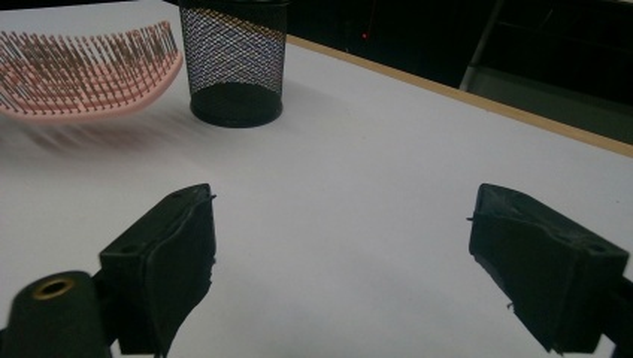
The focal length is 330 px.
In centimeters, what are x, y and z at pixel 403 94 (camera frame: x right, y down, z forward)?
(10.1, -9.7, 37.3)

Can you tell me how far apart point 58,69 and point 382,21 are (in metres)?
1.775

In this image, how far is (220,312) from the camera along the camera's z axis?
147mm

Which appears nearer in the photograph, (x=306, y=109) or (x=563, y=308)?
(x=563, y=308)

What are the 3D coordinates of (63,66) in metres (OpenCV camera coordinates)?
(-0.157, -0.070, 0.201)

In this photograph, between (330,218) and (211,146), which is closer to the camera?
(330,218)

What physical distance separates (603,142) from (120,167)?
0.497m

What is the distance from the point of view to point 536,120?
1.315 ft

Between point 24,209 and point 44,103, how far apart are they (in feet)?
0.226

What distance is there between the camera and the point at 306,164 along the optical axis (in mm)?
243

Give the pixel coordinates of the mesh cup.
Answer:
(235, 60)

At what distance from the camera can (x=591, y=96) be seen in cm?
132.5

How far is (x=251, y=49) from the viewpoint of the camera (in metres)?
0.240

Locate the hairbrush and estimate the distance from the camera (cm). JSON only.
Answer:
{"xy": [82, 73], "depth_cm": 20.5}

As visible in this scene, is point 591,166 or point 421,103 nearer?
point 591,166

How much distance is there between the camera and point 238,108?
265 mm

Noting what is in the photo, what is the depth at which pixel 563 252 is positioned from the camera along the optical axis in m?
0.063

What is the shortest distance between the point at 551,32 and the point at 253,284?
166.6cm

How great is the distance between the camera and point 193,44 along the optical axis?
0.792 ft
